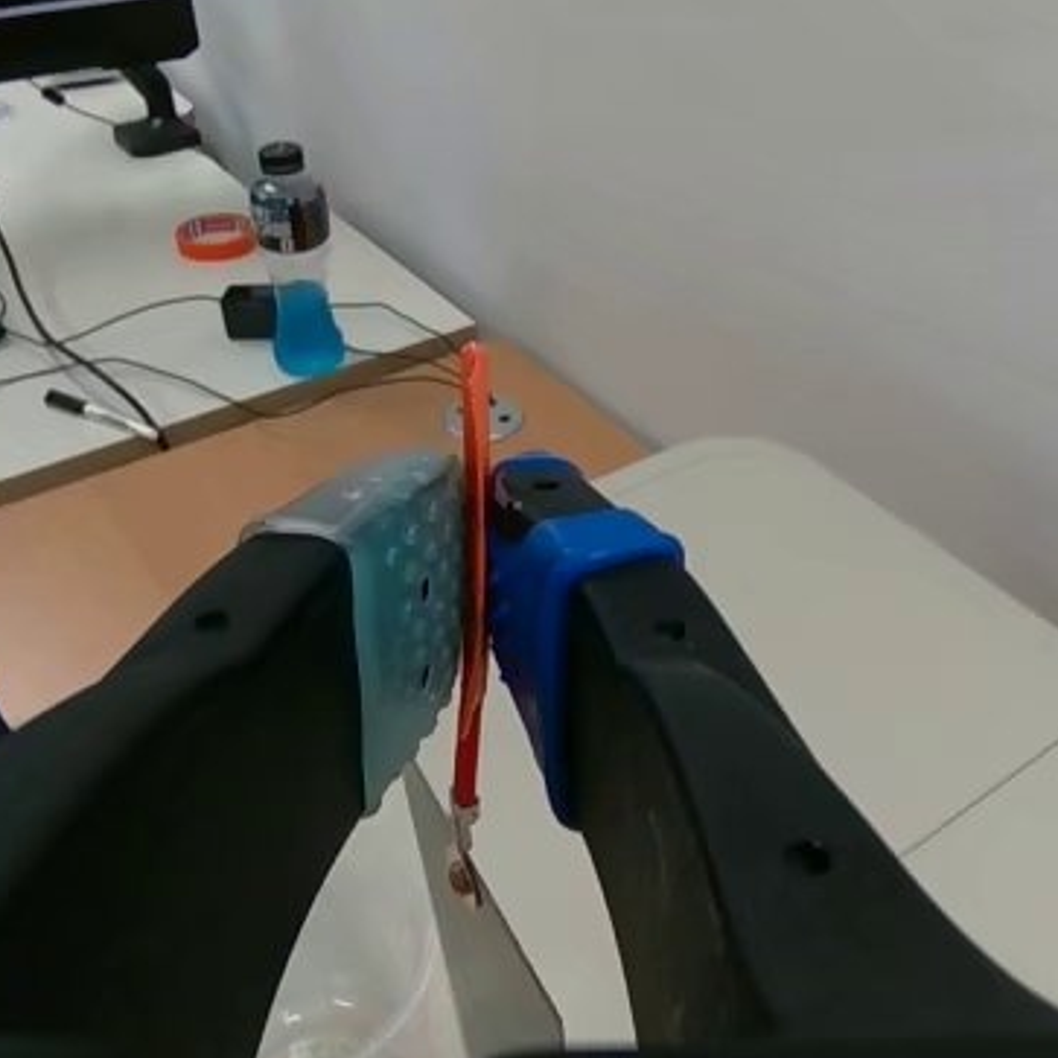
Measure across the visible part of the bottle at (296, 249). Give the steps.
Actual size ≈ 22.7 cm
Edges: (279, 143), (316, 373)
Apparent size = √((316 − 279)² + (373 − 143)²) = 233 px
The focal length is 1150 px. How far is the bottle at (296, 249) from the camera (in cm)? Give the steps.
Depth = focal length × actual size / apparent size = 1150 × 22.7 / 233 = 112.0 cm
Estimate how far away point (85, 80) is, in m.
1.794
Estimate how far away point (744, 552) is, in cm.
61.2
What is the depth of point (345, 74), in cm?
129.3
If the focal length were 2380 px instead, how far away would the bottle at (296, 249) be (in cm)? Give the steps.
Depth = focal length × actual size / apparent size = 2380 × 22.7 / 233 = 231.9 cm
